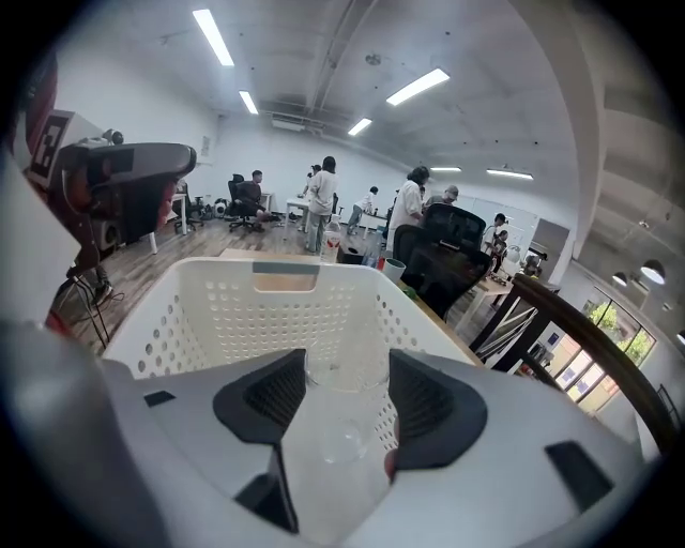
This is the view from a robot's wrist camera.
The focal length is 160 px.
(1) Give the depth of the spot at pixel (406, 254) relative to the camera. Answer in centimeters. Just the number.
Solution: 80.0
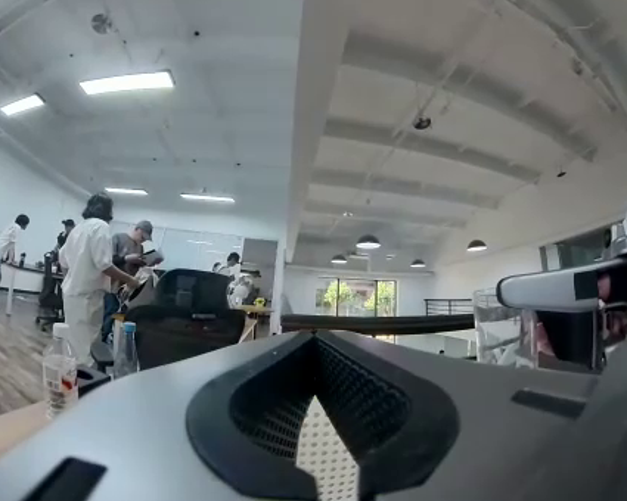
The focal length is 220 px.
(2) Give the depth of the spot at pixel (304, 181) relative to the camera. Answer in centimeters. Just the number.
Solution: 207.9
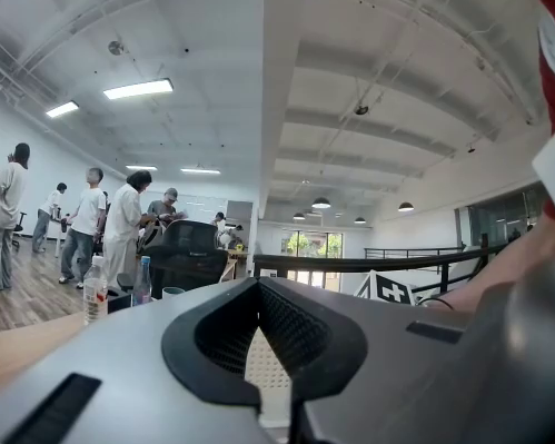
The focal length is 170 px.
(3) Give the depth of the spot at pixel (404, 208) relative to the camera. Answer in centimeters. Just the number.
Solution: 455.6
